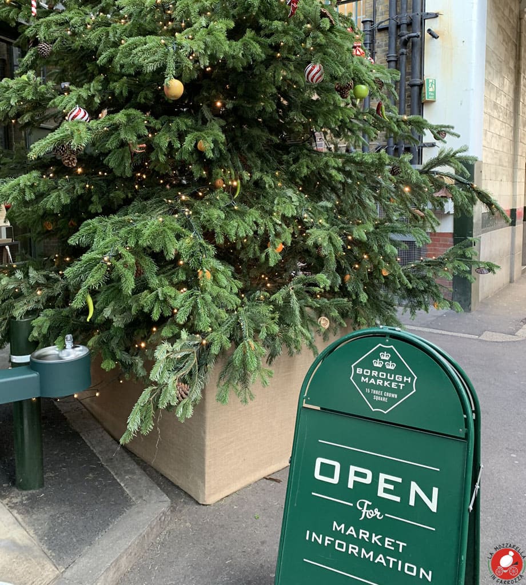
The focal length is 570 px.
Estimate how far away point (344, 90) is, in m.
3.84
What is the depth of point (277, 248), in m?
3.62
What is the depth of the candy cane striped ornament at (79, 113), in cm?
331.8
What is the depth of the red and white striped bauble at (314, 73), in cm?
334.8
